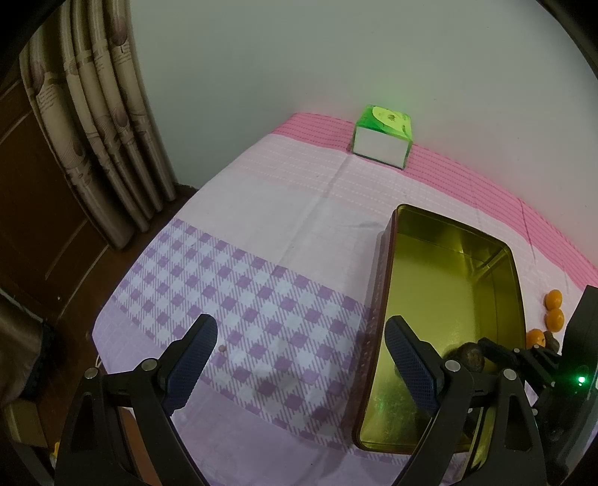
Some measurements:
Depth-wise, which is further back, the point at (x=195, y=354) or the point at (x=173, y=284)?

The point at (x=173, y=284).

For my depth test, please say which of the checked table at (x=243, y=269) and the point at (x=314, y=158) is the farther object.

The point at (x=314, y=158).

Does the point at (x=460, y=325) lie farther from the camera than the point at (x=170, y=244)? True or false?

False.

